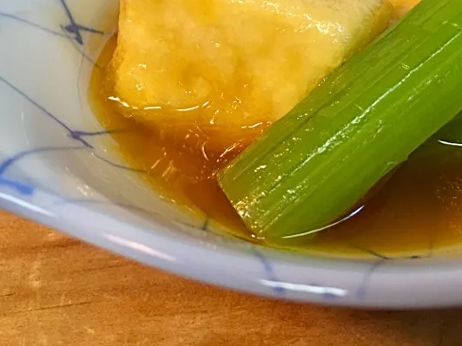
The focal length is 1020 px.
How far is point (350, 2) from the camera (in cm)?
15.2
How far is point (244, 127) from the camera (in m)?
0.159
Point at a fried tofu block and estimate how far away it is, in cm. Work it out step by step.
Position in the image: (232, 28)
Edge pixels: (117, 46), (388, 4)
Span in the image = sqrt((388 - 117)**2 + (46 - 4)**2) = 274 px
Real span ~ 4.2 cm
Depth = focal length * real span / span in the image = 1020 * 4.2 / 274 = 15.6 cm
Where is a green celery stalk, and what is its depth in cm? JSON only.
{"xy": [391, 96], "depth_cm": 14.2}
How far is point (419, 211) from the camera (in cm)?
15.2
